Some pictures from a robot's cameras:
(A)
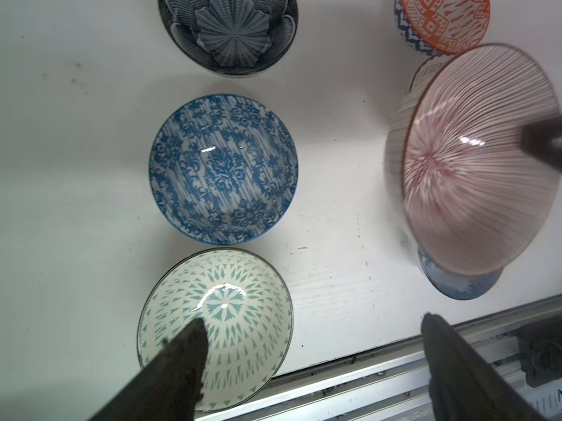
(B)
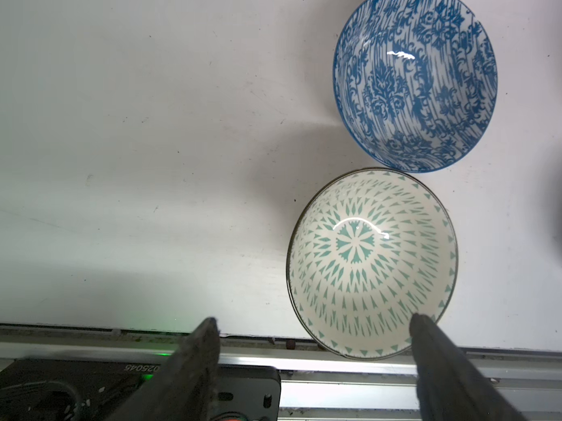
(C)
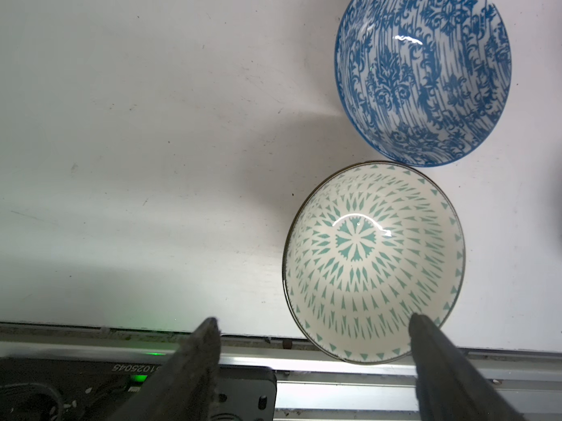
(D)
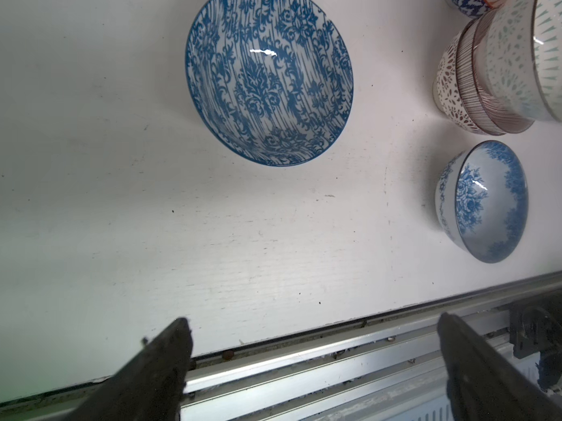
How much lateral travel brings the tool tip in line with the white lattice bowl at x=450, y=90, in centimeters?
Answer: About 12.7 cm right.
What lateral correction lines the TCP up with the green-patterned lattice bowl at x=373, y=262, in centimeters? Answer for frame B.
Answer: My estimate is 4.5 cm right.
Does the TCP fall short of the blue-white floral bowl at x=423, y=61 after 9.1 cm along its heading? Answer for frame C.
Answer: yep
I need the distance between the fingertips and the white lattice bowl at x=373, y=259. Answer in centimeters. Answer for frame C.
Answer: The gap is 13.4 cm.
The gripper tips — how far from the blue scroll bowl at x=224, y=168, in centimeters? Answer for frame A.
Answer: It's 20.6 cm.
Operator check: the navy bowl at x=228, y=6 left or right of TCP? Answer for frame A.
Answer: Left, judging by the image.
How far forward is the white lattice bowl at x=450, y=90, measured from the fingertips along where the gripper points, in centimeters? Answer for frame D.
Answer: Estimated 20.8 cm.
